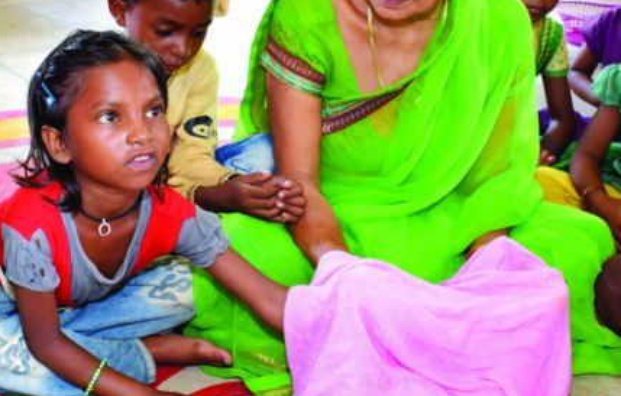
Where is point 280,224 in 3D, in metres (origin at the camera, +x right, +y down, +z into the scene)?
(-0.07, 0.06, 2.32)

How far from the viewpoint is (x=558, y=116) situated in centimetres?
326

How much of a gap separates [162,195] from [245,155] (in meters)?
0.47

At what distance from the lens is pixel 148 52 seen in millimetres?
1962

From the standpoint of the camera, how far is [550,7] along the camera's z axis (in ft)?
9.92

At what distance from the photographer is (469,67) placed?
2.34m

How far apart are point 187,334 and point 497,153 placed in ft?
2.76

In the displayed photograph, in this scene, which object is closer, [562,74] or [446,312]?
[446,312]

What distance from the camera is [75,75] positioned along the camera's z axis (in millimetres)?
1897

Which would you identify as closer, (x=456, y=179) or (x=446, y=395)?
(x=446, y=395)

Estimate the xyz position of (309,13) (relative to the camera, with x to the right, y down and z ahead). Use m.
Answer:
(0.00, -0.42, 2.33)

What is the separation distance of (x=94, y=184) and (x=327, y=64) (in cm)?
64

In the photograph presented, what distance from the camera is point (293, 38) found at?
2.34 m

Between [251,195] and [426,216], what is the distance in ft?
1.45

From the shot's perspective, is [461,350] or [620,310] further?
[620,310]

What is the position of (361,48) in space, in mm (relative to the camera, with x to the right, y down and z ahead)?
(116, -344, 2363)

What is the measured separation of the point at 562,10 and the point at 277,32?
341cm

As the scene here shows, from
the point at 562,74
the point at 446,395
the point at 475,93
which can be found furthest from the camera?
the point at 562,74

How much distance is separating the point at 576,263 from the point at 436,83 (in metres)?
0.54

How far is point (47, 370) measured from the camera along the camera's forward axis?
204cm

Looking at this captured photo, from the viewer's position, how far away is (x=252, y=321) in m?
2.24

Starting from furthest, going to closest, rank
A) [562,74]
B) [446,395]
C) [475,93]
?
[562,74], [475,93], [446,395]

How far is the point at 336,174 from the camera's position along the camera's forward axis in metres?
2.51
